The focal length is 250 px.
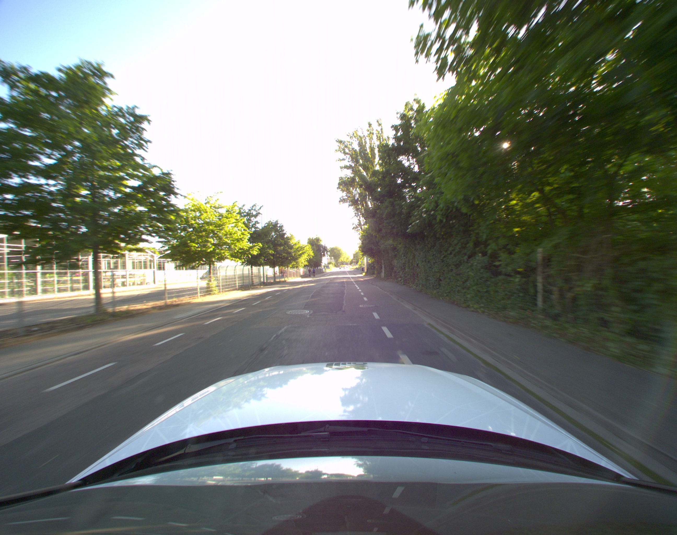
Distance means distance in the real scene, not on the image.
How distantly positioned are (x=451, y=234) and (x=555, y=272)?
517 cm

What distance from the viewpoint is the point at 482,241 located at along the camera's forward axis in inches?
361

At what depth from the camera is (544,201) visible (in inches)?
283

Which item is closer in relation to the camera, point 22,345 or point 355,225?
point 22,345

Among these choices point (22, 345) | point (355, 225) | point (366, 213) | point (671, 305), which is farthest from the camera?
point (355, 225)

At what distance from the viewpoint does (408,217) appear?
11250mm

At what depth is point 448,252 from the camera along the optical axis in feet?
34.6

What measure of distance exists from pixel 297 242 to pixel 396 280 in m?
21.2

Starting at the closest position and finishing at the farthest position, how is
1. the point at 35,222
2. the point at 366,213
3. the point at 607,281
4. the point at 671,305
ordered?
1. the point at 671,305
2. the point at 607,281
3. the point at 35,222
4. the point at 366,213

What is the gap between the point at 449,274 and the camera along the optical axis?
10.3 metres

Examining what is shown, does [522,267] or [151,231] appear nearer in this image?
[522,267]

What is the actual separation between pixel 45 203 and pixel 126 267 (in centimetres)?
2417

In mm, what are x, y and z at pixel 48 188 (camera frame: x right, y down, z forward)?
(-8466, -2193, 7288)

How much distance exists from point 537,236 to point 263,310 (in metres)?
9.02

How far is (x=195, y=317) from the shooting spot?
8.83 metres

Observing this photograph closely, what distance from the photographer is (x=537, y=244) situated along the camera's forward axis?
652cm

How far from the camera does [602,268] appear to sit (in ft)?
15.3

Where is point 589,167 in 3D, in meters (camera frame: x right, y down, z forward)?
(3.50, -1.38, 3.59)

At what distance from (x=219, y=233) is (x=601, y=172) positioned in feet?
51.1

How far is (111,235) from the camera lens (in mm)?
8244

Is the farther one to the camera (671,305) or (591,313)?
(591,313)

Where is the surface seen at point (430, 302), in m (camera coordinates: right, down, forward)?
(3.19, 1.33, 9.24)

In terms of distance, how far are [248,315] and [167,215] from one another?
5608 mm
